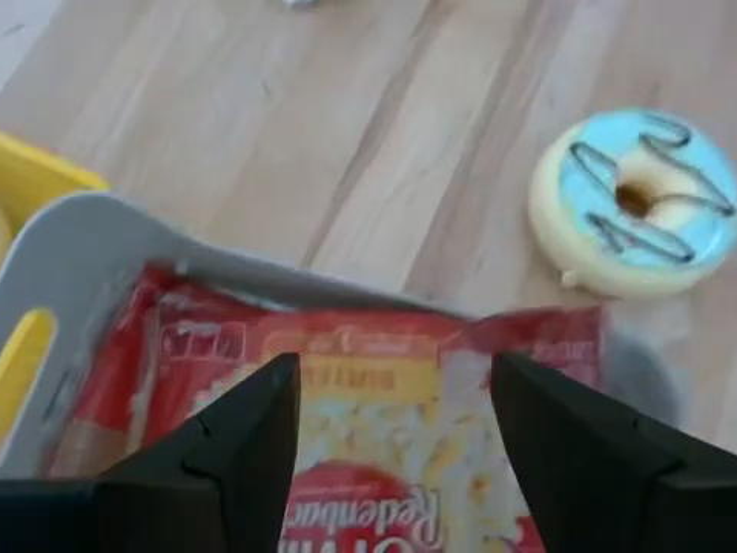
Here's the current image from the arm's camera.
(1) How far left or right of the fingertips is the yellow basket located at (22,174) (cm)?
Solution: left 13.8 cm
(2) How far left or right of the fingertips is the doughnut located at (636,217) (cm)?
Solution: right 10.6 cm
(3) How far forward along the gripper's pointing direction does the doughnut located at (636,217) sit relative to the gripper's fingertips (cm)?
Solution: roughly 10.0 cm
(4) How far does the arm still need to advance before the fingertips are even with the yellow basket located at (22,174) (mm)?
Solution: roughly 98 mm
